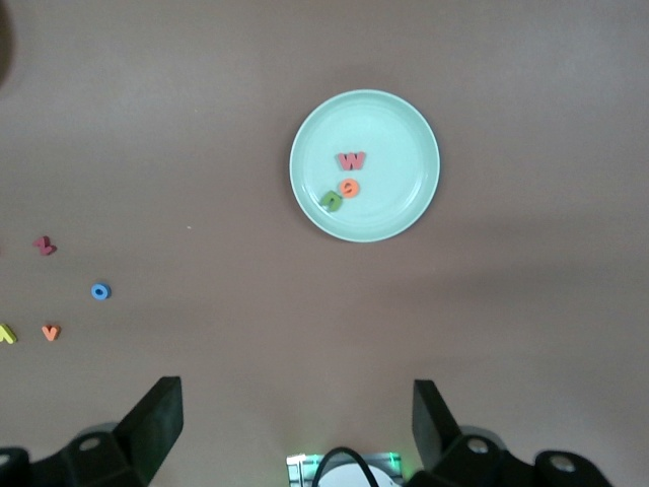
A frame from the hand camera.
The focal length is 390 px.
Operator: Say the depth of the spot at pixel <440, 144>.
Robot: 53.3 centimeters
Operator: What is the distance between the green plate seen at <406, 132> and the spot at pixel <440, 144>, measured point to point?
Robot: 5.2 centimeters
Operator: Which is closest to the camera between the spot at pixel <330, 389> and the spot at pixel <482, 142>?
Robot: the spot at pixel <482, 142>
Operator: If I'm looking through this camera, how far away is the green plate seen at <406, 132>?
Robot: 52.3 centimeters
